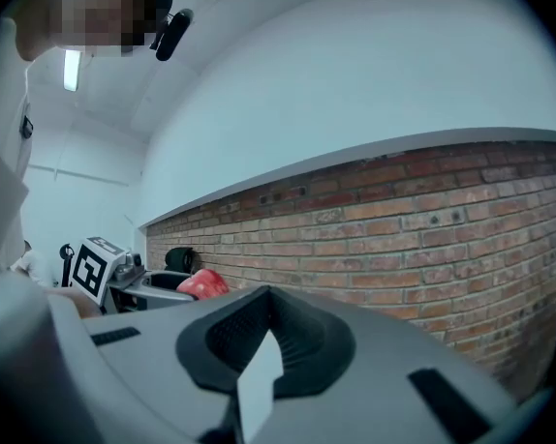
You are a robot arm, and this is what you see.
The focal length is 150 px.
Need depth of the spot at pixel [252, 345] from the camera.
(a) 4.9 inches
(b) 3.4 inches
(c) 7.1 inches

b

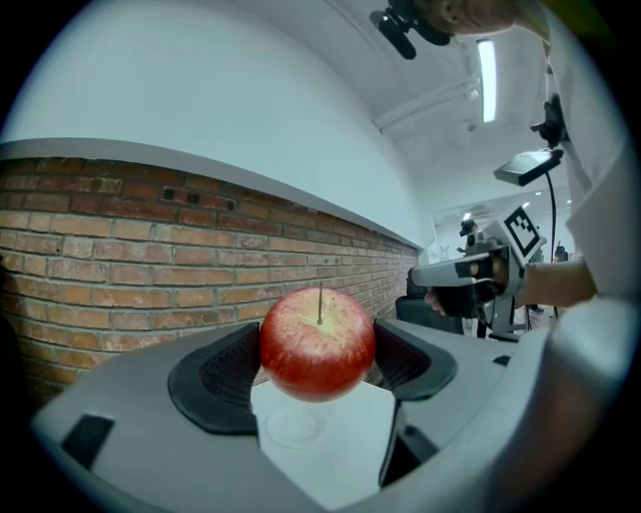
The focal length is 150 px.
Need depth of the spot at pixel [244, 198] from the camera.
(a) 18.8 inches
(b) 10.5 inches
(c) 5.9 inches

a

